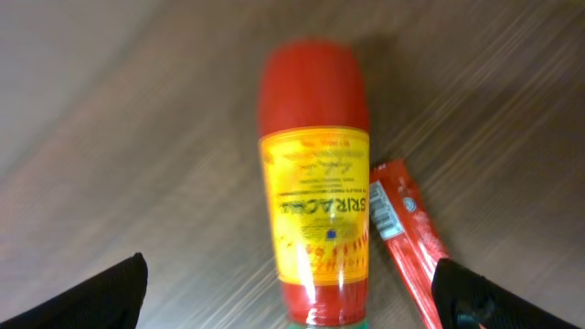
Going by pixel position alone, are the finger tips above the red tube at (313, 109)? no
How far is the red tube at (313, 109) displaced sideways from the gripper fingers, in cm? 1.3 cm right
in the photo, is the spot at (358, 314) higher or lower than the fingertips lower
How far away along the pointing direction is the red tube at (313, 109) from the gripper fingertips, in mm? approx. 84 mm
